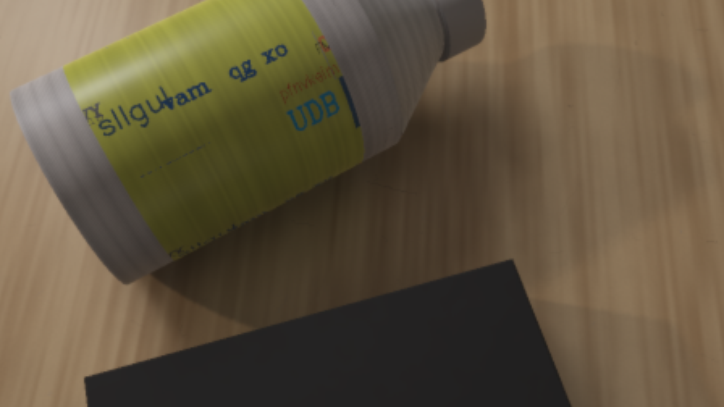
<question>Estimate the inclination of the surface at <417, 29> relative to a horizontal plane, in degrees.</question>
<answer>53</answer>
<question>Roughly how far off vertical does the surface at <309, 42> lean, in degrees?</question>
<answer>68</answer>
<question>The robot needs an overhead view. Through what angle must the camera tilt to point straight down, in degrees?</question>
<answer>27</answer>
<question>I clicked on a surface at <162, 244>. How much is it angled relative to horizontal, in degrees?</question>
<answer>85</answer>
